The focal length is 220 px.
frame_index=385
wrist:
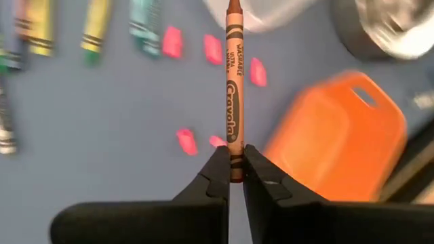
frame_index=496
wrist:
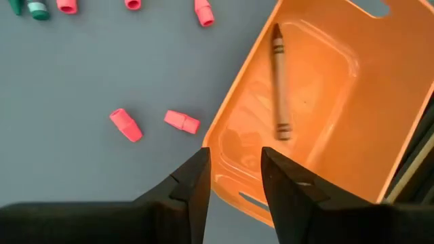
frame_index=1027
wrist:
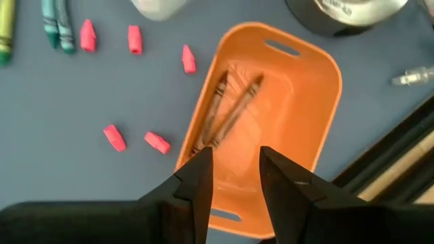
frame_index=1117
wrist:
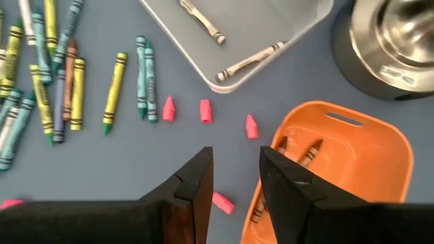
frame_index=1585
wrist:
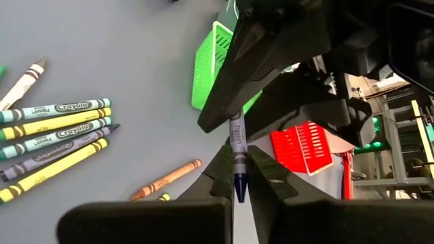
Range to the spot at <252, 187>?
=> 8 centimeters
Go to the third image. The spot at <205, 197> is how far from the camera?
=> 8 centimeters
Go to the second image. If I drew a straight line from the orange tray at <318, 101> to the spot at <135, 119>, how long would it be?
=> 14 centimeters
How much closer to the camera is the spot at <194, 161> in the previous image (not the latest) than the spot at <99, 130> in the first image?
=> 11 centimeters
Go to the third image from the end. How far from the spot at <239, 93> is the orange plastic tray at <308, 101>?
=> 6 centimeters
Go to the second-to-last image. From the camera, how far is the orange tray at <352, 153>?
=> 22 centimeters
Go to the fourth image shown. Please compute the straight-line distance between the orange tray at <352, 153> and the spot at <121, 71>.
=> 26 centimeters
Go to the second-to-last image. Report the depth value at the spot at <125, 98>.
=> 24 centimeters
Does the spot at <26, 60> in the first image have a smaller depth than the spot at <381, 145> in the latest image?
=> Yes
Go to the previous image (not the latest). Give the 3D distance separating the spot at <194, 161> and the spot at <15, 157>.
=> 26 centimeters
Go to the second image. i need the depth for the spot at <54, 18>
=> 14 centimeters
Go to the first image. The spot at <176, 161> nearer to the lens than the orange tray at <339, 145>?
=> Yes
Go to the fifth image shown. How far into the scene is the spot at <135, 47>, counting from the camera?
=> 26 centimeters
